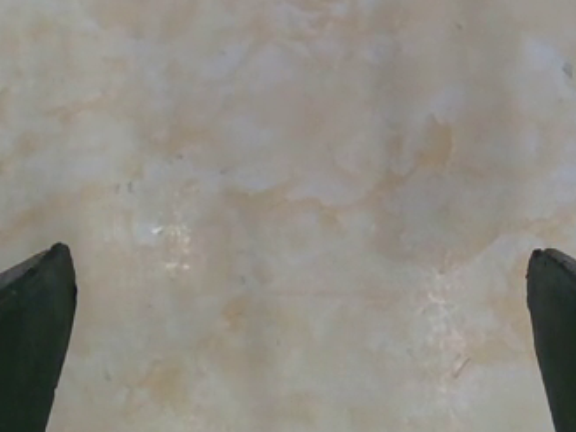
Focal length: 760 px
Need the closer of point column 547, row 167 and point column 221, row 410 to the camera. Point column 547, row 167
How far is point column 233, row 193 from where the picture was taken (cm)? 32.9cm
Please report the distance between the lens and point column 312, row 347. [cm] 32.3cm
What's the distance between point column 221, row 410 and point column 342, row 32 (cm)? 17.2cm
